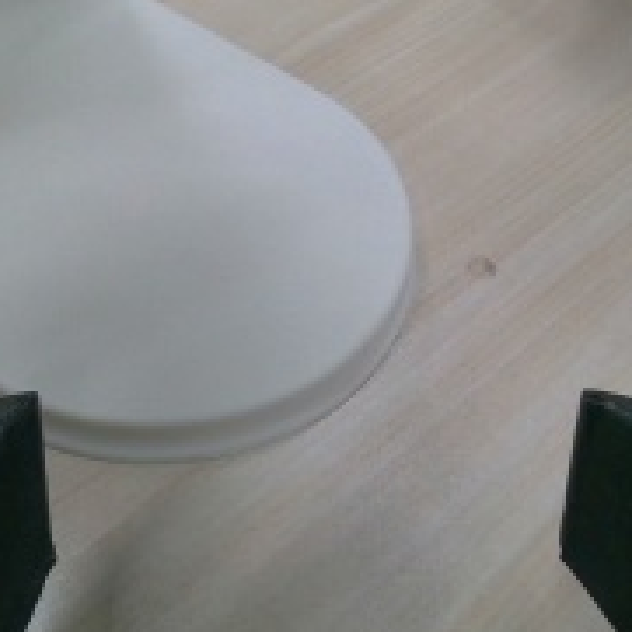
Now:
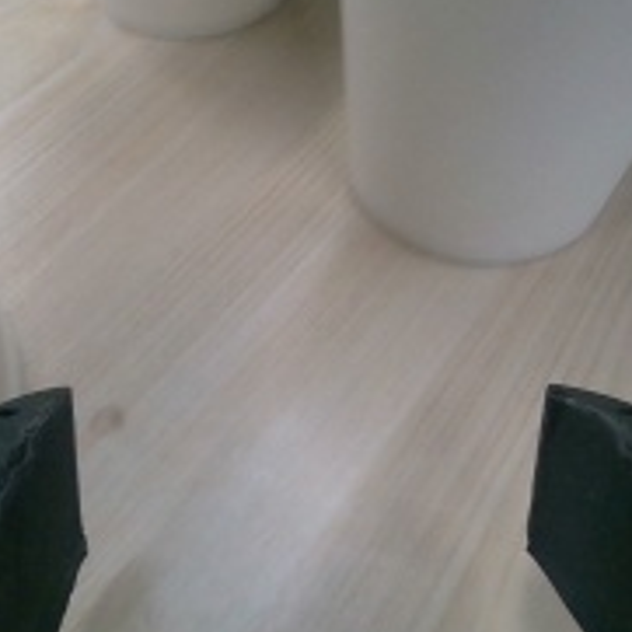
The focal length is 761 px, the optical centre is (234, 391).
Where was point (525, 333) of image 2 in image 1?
out of view
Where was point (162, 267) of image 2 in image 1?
[517, 160]
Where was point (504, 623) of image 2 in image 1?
out of view
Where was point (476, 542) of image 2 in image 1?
out of view
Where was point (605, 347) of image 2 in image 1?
out of view
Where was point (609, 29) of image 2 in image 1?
out of view
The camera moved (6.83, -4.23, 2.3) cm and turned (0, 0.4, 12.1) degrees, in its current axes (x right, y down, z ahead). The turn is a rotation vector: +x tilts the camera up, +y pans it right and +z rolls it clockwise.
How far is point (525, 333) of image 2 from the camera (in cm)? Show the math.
Match in image 1: out of view, so can't triangulate
Estimated depth ≈ 14.6 cm
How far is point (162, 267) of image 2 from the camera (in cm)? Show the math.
Match in image 1: (517, 160)
Lens distortion: small
Without the rotation = (517, 160) rotated by (0, -0.4, -12.1) degrees = (456, 107)
Shift in x = 456 - 162 = 294 px
Pixels from centre = 456 - 234 = 222 px
Depth = (focal length · move right - pixels from centre · move ahead) / shift = (761 · 6.83 - 222 · 2.3) / 294 = (5197.63 - 510.6) / 294 = 4687.03 / 294 = 15.9 cm
